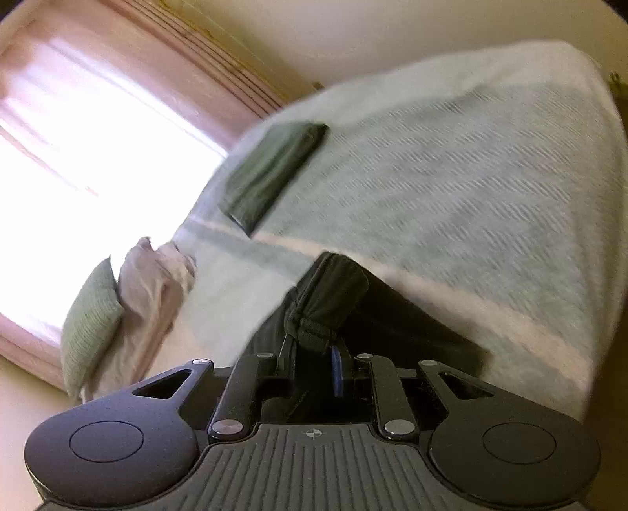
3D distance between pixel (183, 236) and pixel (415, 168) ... 97 cm
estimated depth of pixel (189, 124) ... 165 cm
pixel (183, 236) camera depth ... 109 cm
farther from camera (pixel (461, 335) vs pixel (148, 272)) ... pixel (148, 272)
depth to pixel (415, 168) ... 36 cm
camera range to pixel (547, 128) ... 22 cm
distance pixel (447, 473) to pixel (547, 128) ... 35 cm
